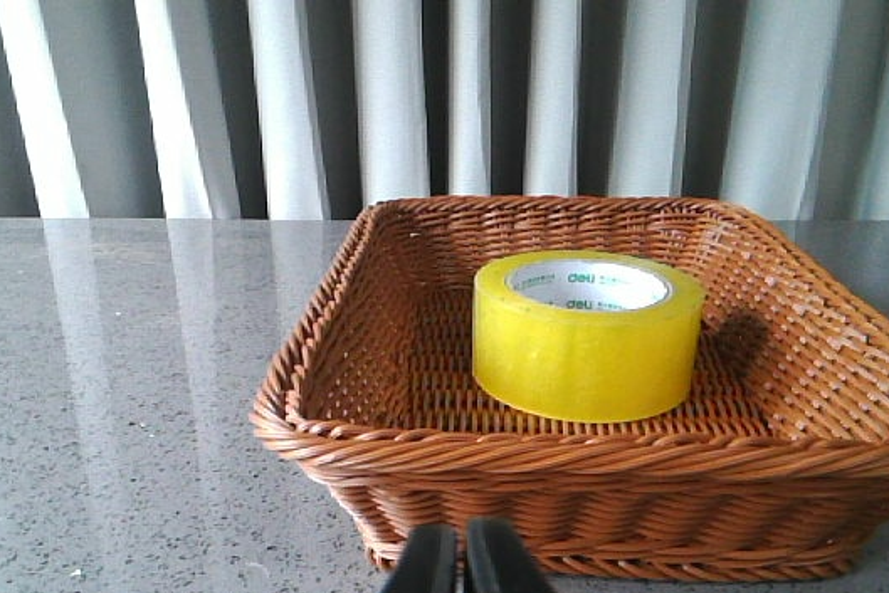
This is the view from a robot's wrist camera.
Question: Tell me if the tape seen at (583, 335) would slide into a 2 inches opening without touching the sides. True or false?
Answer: false

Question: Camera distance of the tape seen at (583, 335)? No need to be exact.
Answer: 36 centimetres

